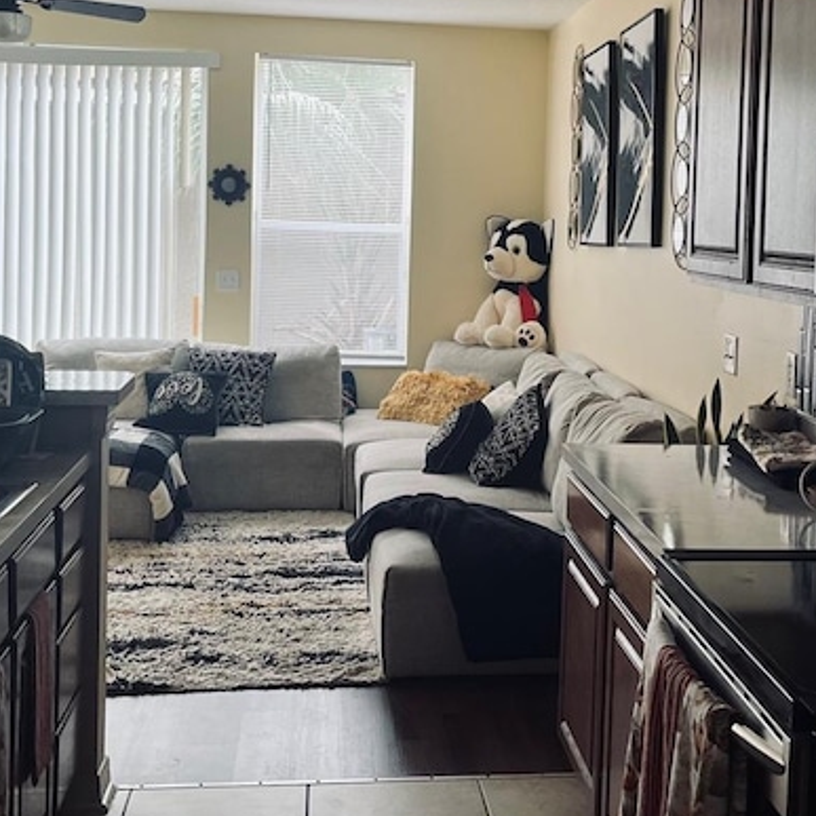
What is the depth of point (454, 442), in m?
4.941
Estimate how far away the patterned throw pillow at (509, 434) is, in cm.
473.0
